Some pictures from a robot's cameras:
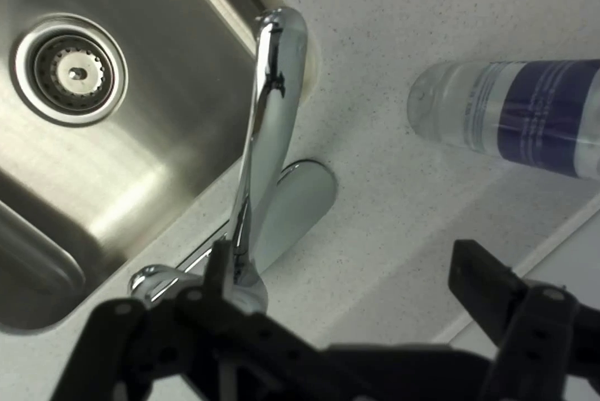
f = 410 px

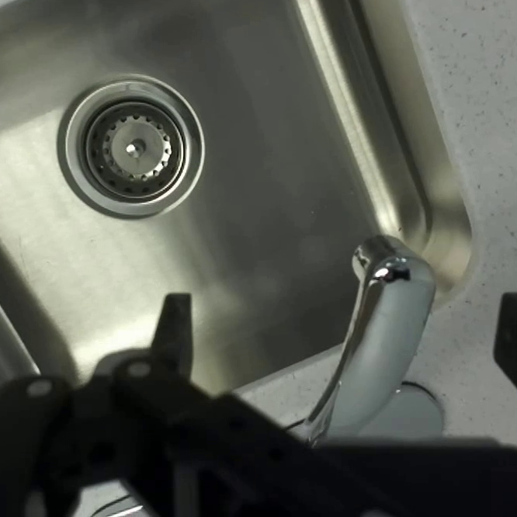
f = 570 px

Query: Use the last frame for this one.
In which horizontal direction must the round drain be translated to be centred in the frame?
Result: right
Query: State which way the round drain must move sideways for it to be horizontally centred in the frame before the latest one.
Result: right
